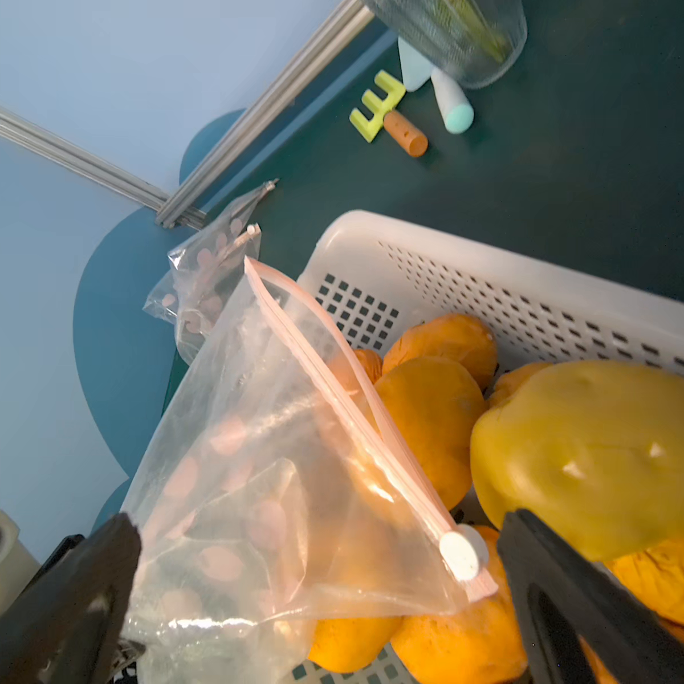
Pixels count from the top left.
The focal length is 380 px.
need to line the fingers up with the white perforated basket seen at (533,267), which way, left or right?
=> right
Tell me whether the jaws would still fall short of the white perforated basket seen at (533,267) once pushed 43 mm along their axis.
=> yes
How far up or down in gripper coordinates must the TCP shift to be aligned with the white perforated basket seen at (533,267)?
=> up 32 mm
